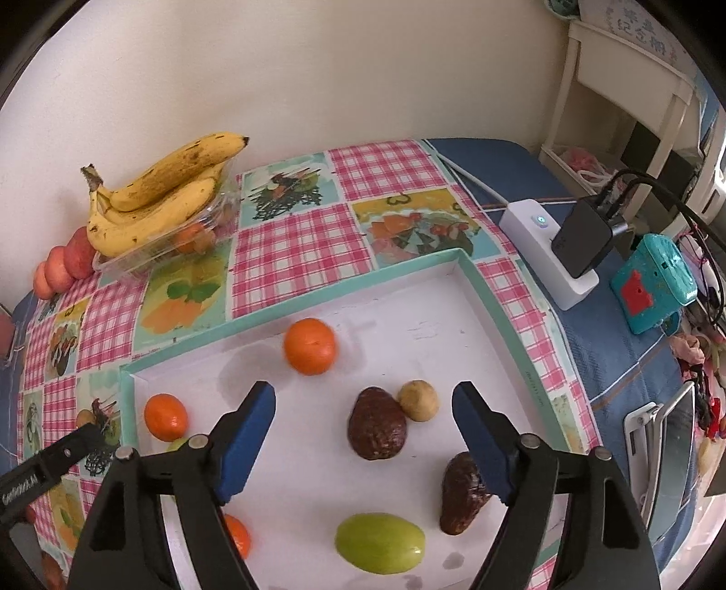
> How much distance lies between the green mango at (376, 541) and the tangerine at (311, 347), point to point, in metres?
It's about 0.119 m.
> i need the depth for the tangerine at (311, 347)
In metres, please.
0.166 m or so.
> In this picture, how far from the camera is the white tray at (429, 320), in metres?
Around 0.198 m.
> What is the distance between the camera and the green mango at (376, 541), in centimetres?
About 10.7 cm.
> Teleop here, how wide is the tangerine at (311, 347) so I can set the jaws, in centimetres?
The tangerine at (311, 347): about 3.3 cm.
